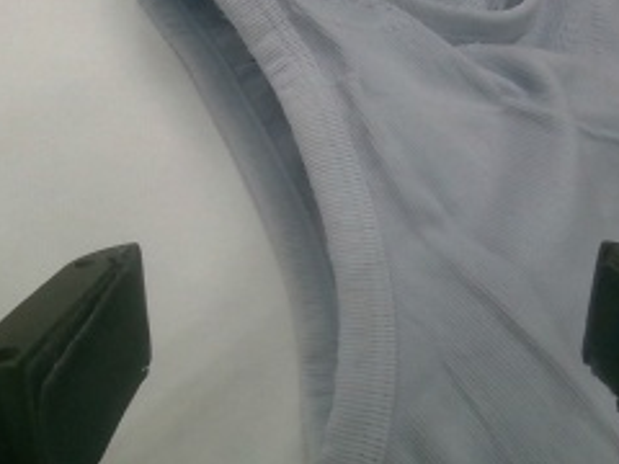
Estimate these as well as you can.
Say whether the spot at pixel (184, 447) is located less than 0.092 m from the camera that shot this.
No.
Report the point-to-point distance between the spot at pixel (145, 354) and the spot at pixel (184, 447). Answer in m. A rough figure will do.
Approx. 0.05 m.
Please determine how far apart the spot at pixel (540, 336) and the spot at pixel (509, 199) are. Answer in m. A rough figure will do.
Approx. 0.05 m.
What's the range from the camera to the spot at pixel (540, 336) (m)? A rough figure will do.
Approx. 0.14 m.
